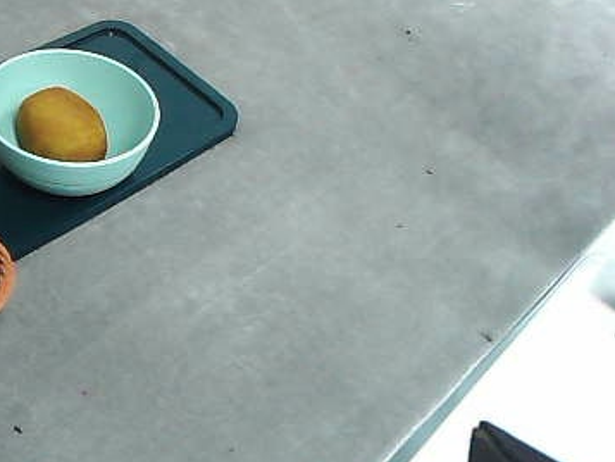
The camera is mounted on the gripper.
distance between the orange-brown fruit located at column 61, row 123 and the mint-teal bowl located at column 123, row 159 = 0.05 m.
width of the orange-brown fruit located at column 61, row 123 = 0.06 m.
